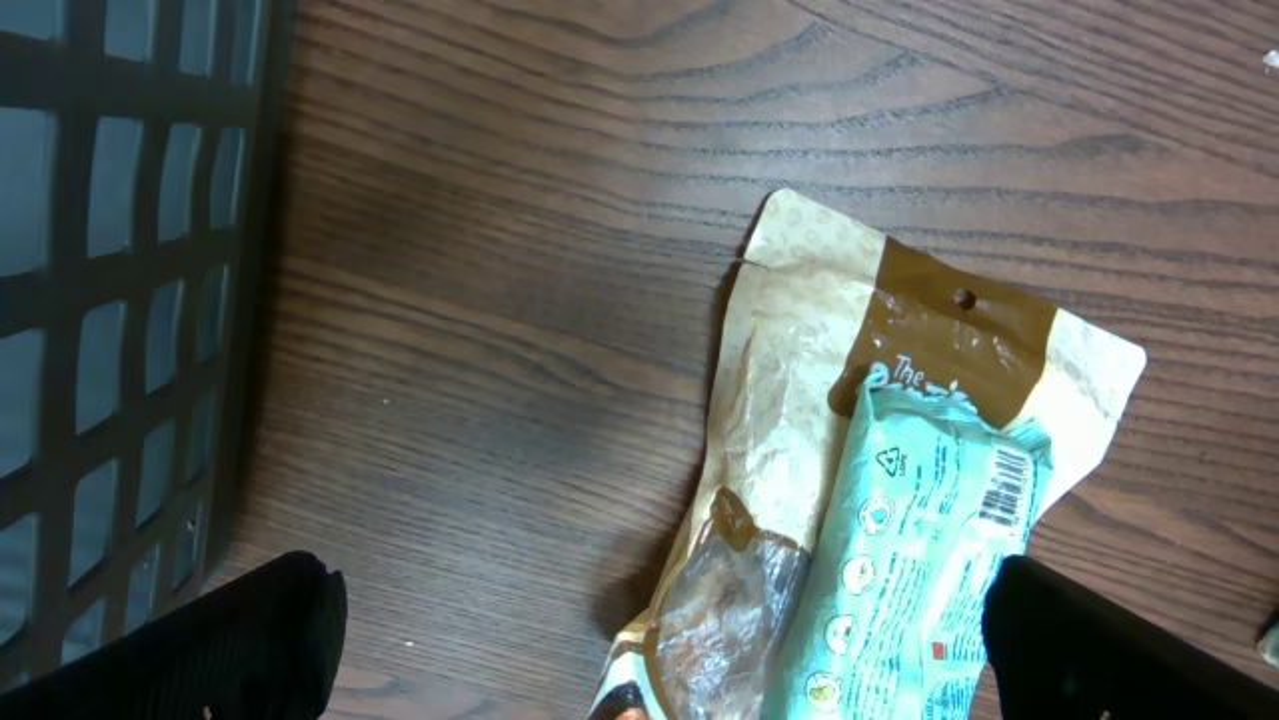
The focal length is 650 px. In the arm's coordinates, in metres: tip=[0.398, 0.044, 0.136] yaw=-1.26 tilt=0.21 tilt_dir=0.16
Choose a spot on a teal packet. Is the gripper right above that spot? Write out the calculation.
Teal packet: at (940, 489)
Going straight down, the gripper lands at: (628, 356)
Offset right in the picture ≈ 0.099 m
Offset up in the picture ≈ -0.033 m
Picture right, in the arm's axes = (cos(yaw), sin(yaw)) = (cos(-1.26), sin(-1.26)) = (0.306, -0.952)
Picture up, in the arm's axes = (-sin(yaw), cos(yaw)) = (0.952, 0.306)
Move = offset right × picture right + offset up × picture up = 0.099 × (0.306, -0.952) + (-0.033) × (0.952, 0.306) = (-0.001, -0.104) m
New position = tip + move = (0.398, 0.044) + (-0.001, -0.104) = (0.397, -0.060) m
Distance to move = √((-0.001)² + (-0.104)²) = 0.104 m
Lined up (within 0.02 m)? 0.104 ≥ 0.02, so no
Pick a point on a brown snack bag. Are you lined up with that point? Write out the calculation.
Brown snack bag: at (854, 311)
Going straight down, the gripper lands at: (628, 356)
Offset right in the picture ≈ 0.075 m
Offset up in the picture ≈ 0.020 m
Picture right, in the arm's axes = (cos(yaw), sin(yaw)) = (cos(-1.26), sin(-1.26)) = (0.306, -0.952)
Picture up, in the arm's axes = (-sin(yaw), cos(yaw)) = (0.952, 0.306)
Move = offset right × picture right + offset up × picture up = 0.075 × (0.306, -0.952) + 0.020 × (0.952, 0.306) = (0.042, -0.065) m
New position = tip + move = (0.398, 0.044) + (0.042, -0.065) = (0.440, -0.021) m
Distance to move = √(0.042² + (-0.065)²) = 0.077 m
Lined up (within 0.02 m)? 0.077 ≥ 0.02, so no
